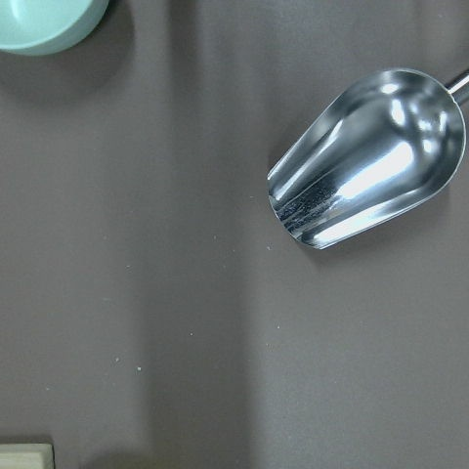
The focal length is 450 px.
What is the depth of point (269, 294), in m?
0.356
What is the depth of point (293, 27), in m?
0.358
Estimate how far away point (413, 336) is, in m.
0.347
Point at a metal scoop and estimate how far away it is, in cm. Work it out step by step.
Location: (384, 149)
Opposite edges: (407, 69), (457, 169)
Span in pixels = √((457 - 407)² + (169 - 69)²) = 112 px
Real span ≈ 7.5 cm
Depth = focal length · real span / span in pixels = 450 · 7.5 / 112 = 30.1 cm
